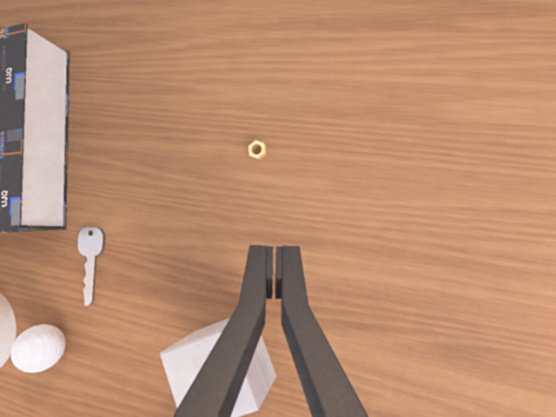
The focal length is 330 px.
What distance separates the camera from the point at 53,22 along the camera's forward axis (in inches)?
9.59

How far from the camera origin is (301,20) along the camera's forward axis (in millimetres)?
200

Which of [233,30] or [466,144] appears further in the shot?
[233,30]

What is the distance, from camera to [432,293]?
17.3 centimetres

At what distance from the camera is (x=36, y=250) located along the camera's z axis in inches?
9.12

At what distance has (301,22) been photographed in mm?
200

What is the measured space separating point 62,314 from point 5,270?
0.059 m

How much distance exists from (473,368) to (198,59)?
23.9 centimetres

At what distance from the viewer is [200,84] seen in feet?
0.697

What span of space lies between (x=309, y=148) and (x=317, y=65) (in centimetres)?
5.1

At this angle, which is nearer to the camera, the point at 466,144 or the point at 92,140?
the point at 466,144

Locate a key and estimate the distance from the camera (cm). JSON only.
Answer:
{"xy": [91, 253], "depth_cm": 21.8}

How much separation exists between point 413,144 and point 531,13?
8.9 cm

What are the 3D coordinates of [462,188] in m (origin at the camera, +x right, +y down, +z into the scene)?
(0.098, -0.010, 0.173)

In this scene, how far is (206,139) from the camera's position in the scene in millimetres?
209

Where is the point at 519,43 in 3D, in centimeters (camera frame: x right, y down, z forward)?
(12.7, -8.6, 17.2)

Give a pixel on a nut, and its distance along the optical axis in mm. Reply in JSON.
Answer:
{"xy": [254, 147], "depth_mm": 199}

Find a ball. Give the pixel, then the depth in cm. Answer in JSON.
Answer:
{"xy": [37, 348], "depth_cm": 19.7}

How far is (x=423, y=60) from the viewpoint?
0.183 meters

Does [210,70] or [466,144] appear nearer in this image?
[466,144]

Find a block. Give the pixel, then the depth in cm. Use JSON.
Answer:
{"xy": [194, 356], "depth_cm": 15.8}
